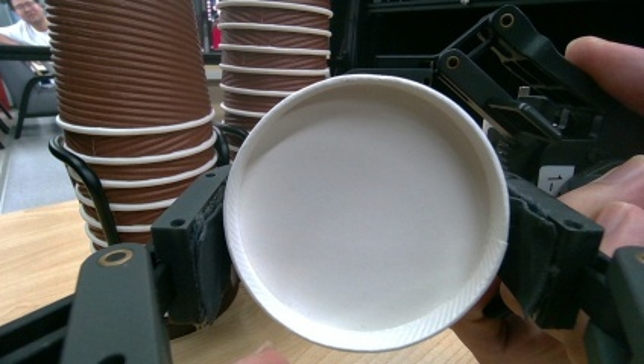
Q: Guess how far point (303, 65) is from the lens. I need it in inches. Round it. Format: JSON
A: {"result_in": 10}
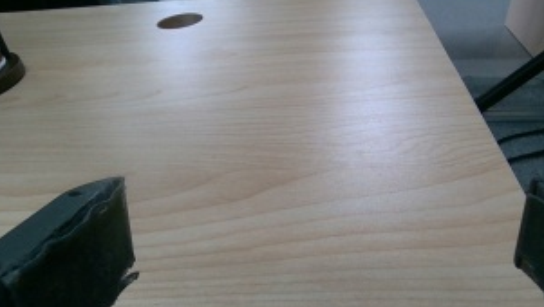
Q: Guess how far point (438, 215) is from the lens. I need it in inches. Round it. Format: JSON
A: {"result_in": 7}
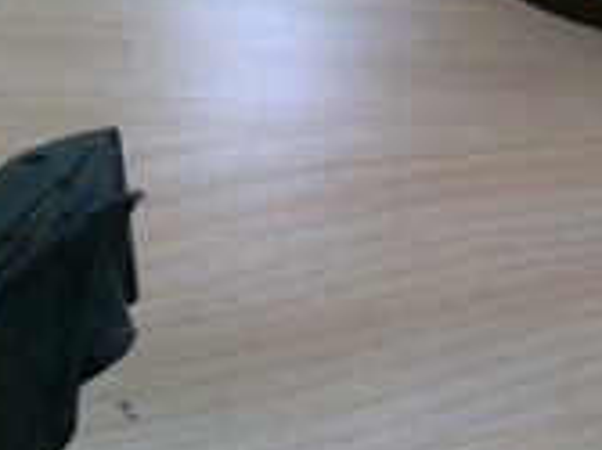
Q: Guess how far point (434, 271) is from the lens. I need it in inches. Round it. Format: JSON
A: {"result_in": 7}
